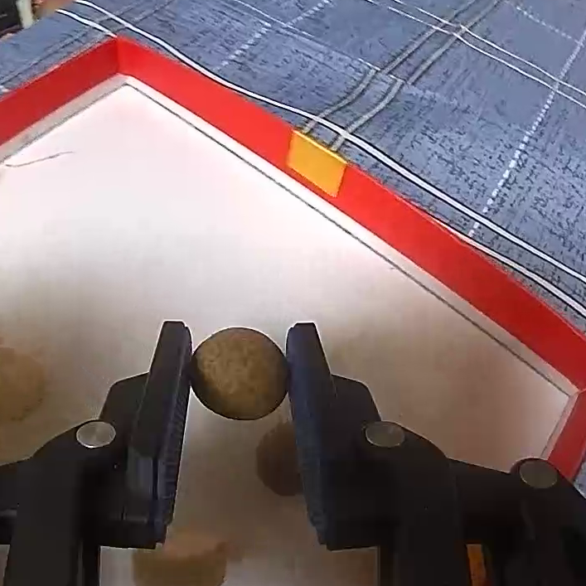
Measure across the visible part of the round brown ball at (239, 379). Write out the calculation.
True span ≈ 2.0 cm
Edge pixels: (239, 327), (239, 420)
Span in the image = 420 - 327 = 93 px
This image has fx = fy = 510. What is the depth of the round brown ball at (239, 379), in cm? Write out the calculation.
Distance from the camera = focal length · true span / span in the image = 510 · 2.0 / 93 = 11.0 cm
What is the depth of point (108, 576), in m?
0.117
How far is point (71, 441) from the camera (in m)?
0.075
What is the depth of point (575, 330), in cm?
13.4
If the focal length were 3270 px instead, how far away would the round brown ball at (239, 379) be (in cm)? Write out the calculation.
Distance from the camera = focal length · true span / span in the image = 3270 · 2.0 / 93 = 70.3 cm
